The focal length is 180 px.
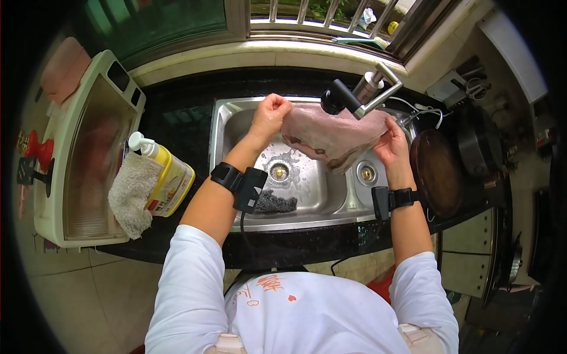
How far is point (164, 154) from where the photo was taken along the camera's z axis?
0.899 ft

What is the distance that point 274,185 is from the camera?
26.44 inches

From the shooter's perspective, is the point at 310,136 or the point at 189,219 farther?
the point at 310,136

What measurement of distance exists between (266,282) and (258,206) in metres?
0.376

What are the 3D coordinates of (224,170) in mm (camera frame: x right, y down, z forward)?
(-101, -26, 280)

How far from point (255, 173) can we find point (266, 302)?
0.187 meters

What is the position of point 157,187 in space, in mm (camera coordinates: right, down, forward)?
(-245, 2, 279)

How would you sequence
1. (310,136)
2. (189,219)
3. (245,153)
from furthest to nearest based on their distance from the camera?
(310,136) → (245,153) → (189,219)

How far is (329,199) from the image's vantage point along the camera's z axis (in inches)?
24.72

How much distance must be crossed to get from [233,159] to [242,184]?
49mm

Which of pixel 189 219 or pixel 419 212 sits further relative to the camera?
pixel 419 212

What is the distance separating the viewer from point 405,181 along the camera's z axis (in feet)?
1.033

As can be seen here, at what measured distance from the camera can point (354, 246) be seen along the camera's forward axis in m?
0.464

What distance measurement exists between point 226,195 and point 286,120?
21.1cm

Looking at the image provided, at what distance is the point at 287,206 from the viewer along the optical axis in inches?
25.31

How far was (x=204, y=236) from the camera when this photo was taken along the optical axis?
9.60 inches

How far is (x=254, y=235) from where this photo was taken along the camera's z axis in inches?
17.39

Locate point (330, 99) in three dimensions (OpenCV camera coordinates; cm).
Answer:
(7.6, -15.6, 29.1)

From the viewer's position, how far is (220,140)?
486 mm

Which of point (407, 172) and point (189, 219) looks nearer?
point (189, 219)

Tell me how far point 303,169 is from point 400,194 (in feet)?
1.412

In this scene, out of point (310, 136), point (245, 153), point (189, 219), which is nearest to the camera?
point (189, 219)

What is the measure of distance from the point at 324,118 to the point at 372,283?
55.67 inches
